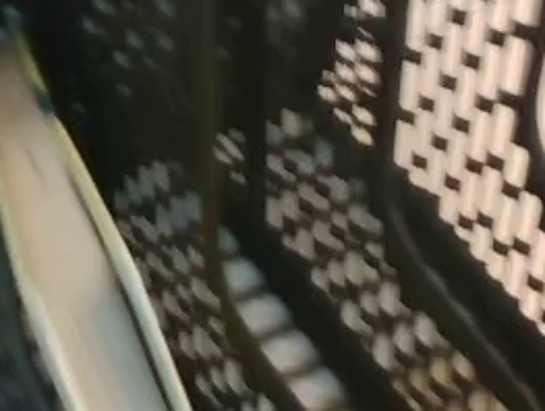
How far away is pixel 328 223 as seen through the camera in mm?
619

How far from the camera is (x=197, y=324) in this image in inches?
21.24

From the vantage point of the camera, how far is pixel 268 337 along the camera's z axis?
616 mm

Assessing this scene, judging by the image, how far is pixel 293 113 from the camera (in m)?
0.62

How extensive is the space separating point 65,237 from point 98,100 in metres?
0.08

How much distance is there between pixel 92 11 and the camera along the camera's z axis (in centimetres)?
51.3

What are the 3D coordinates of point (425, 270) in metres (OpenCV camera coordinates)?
(0.071, 0.031, 0.588)

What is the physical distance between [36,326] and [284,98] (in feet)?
0.73

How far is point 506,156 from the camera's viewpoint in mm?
579

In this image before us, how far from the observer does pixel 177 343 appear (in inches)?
21.84

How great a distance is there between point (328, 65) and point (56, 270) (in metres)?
0.19

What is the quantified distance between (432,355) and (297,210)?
0.10 metres

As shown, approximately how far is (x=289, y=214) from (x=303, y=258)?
0.082 feet

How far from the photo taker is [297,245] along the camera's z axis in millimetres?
627

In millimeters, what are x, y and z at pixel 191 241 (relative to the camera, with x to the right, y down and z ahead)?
(-33, 15, 514)

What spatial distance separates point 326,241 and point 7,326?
0.20 meters

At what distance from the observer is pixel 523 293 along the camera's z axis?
59.3 centimetres

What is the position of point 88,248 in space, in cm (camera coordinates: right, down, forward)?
(-7.2, 1.6, 48.4)
